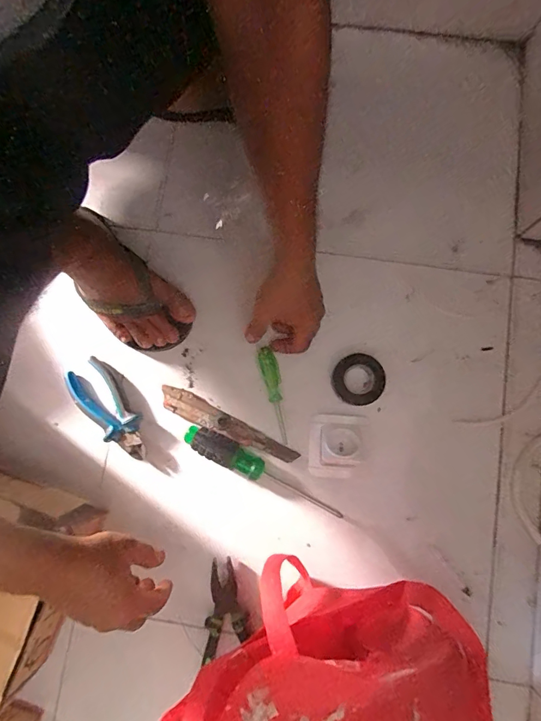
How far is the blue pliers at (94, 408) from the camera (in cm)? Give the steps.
Edge pixels: (88, 363), (145, 452)
Real size parallel to the image plane ≈ 13.5 cm
Size in pixels = √((145 - 88)² + (452 - 363)²) = 106 px
Focal length ≈ 420 px
Depth = focal length × real size / size in pixels = 420 × 13.5 / 106 = 53.5 cm
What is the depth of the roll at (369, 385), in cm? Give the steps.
Edge pixels: (330, 379), (386, 379)
Real size parallel to the image plane ≈ 7.1 cm
Size in pixels = 386 - 330 = 56 px
Depth = focal length × real size / size in pixels = 420 × 7.1 / 56 = 53.2 cm
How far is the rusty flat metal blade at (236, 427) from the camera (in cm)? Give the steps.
Edge pixels: (162, 388), (293, 462)
Real size parallel to the image plane ≈ 19.0 cm
Size in pixels = √((293 - 162)² + (462 - 388)²) = 150 px
Depth = focal length × real size / size in pixels = 420 × 19.0 / 150 = 53.2 cm
